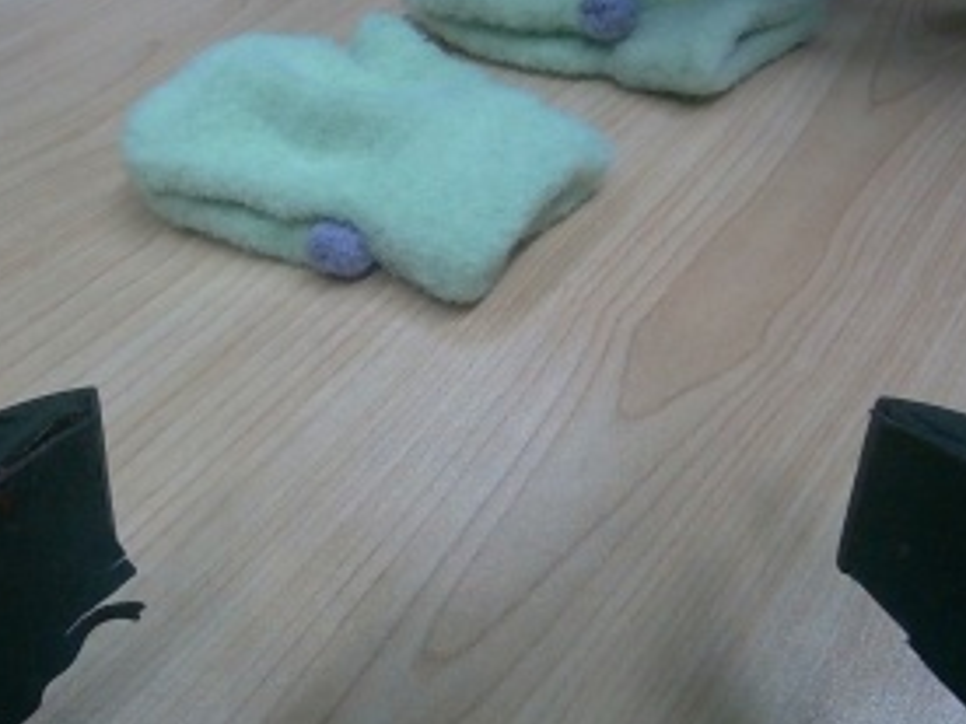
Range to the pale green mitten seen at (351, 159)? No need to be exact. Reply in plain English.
About 180 mm from the camera.
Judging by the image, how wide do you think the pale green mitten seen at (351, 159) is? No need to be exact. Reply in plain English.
Looks like 108 mm.
